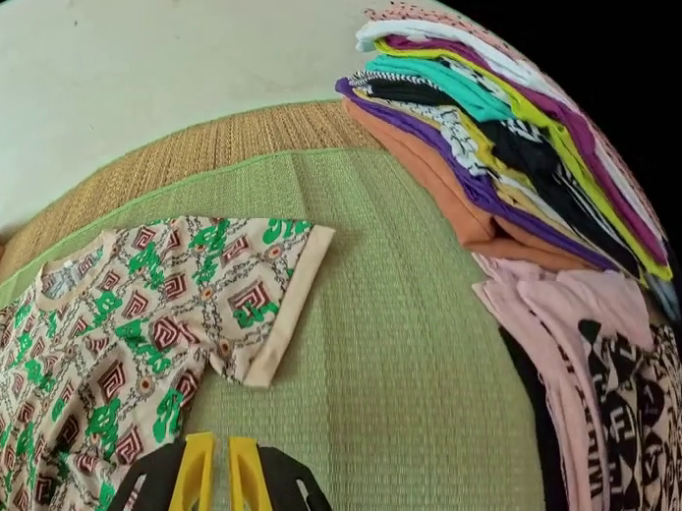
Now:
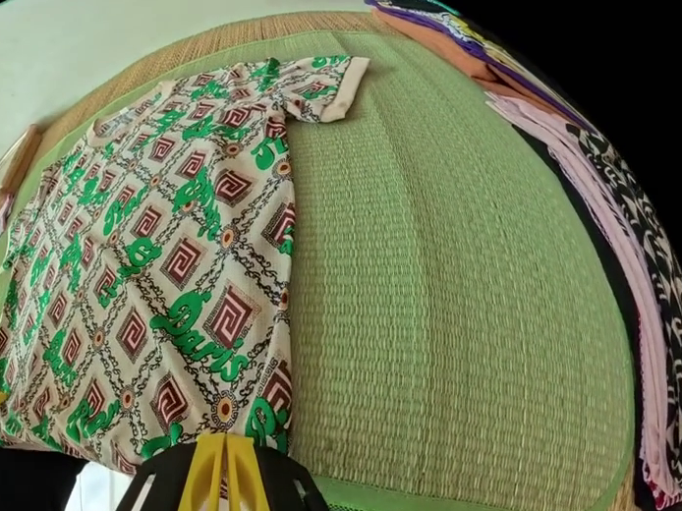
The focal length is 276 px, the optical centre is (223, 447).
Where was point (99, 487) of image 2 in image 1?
out of view
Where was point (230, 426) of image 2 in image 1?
out of view
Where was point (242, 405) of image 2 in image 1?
out of view
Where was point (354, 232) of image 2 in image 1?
out of view
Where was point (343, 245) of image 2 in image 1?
out of view
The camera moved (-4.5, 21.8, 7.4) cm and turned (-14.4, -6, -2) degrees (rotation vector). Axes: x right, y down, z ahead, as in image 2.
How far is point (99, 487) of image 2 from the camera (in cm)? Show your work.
Same point in image 1: out of view, so can't triangulate
Depth by eye ≈ 146.2 cm
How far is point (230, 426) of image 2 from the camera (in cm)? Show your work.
Same point in image 1: out of view, so can't triangulate
Depth by eye ≈ 21.0 cm
